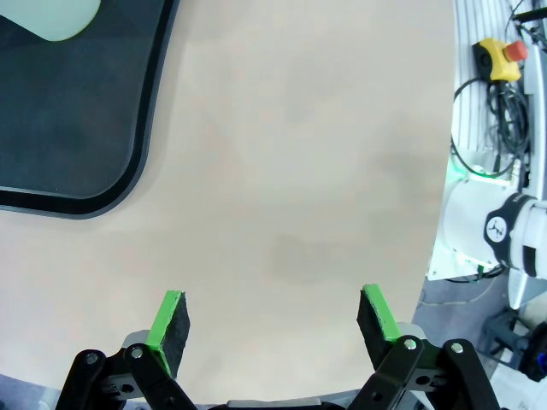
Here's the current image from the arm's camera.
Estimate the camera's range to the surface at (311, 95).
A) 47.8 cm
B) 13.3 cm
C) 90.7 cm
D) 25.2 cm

D

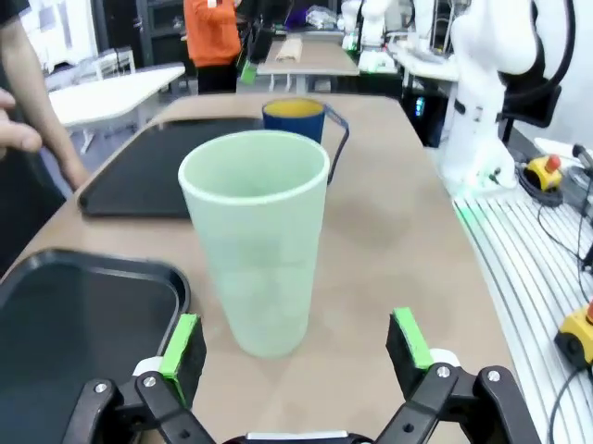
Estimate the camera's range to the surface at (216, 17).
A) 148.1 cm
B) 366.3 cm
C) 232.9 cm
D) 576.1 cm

A

